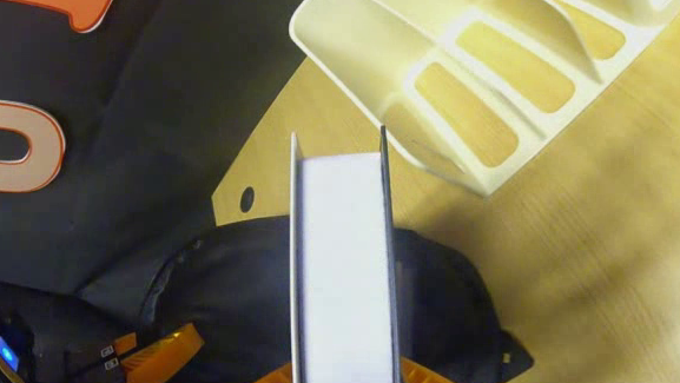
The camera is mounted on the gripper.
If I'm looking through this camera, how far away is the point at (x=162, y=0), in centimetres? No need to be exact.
45 cm
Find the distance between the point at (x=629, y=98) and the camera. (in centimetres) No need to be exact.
25 cm
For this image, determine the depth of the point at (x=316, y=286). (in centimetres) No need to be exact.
12 cm
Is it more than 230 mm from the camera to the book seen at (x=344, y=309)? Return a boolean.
False
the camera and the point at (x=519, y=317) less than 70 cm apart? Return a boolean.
True
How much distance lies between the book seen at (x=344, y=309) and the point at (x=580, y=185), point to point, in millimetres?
269 mm
